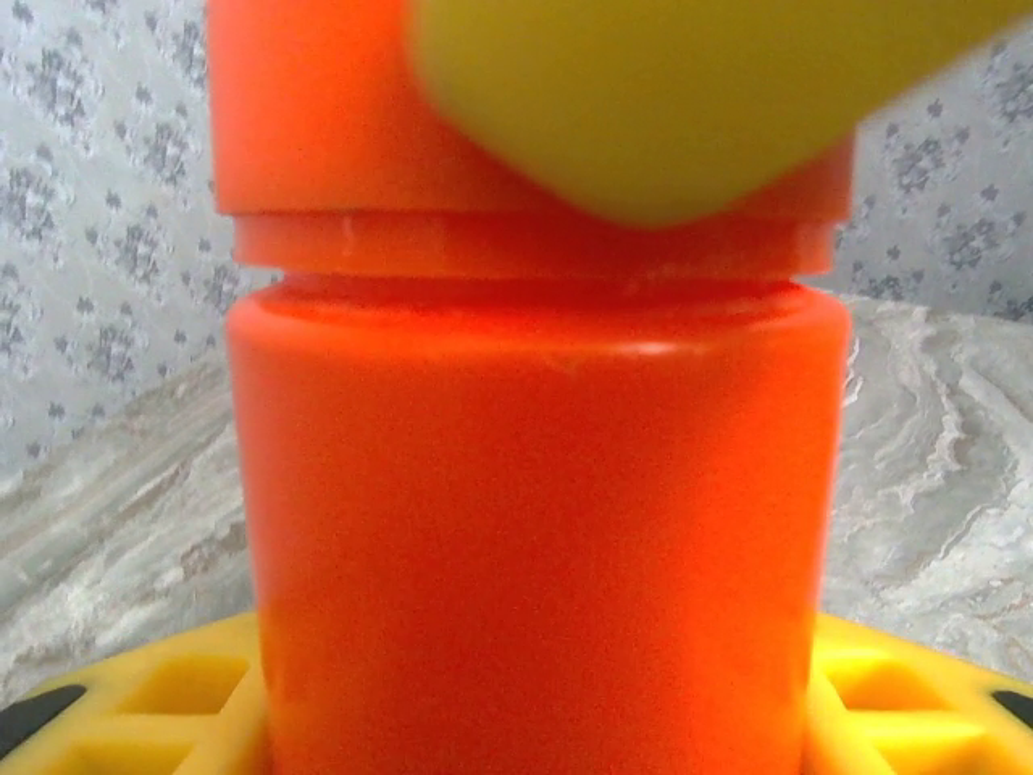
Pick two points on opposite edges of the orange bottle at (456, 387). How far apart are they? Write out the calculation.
True size ≈ 4.9 cm
Opposite edges: (234, 387), (840, 387)
Size in the image = 840 - 234 = 606 px
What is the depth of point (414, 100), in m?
0.040
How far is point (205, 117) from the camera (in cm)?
55.5
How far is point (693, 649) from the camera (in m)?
0.049
